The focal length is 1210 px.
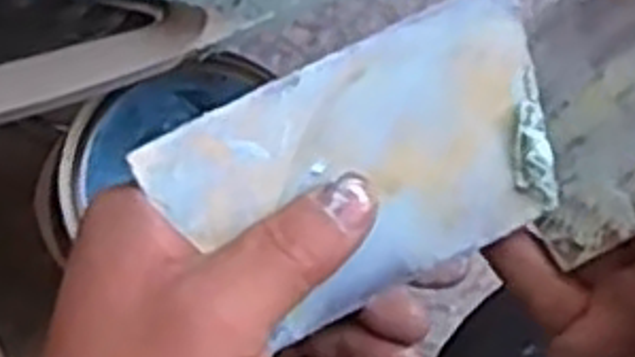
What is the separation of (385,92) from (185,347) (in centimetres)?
10.5

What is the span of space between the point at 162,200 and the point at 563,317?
0.138m

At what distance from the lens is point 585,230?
15.11 inches

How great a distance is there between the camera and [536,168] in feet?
1.246

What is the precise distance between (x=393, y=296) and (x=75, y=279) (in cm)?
9.7

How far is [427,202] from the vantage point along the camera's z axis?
0.382m

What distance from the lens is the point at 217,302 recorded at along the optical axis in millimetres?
330

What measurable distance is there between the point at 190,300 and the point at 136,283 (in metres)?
0.019

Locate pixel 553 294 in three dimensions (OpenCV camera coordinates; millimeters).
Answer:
(77, 38, 395)

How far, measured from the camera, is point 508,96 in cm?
38.1

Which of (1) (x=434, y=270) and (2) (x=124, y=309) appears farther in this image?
(1) (x=434, y=270)

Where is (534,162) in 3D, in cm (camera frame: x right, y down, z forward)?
(6.8, -0.5, 38.0)

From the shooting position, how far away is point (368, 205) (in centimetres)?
36.6

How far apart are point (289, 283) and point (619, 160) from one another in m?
0.111

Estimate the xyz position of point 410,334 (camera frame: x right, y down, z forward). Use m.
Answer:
(0.029, 0.048, 0.373)

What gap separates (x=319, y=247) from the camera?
0.356m

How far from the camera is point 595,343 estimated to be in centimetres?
39.8

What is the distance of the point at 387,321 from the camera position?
0.376 metres

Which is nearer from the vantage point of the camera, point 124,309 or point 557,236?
point 124,309

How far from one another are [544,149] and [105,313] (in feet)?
0.477
